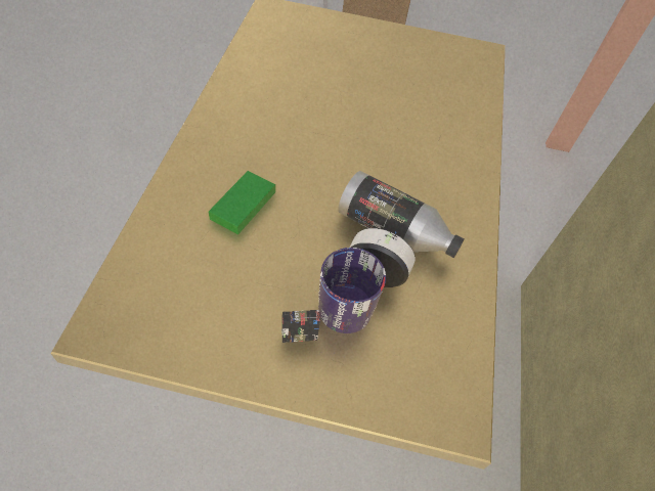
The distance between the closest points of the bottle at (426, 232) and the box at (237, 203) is 10 centimeters.
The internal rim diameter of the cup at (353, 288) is 7 centimeters.
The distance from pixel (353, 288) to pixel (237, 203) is 21 centimeters.
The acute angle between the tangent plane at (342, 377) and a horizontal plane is 0°.
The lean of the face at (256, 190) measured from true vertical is 90°.
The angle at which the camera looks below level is 54°.
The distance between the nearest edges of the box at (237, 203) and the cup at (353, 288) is 15 centimeters.
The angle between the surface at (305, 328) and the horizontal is 90°.
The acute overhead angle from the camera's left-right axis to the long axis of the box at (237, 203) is 60°.
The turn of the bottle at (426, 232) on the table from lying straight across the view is 32°.
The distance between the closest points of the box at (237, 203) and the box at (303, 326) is 16 centimeters.
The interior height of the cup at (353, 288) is 8 centimeters.
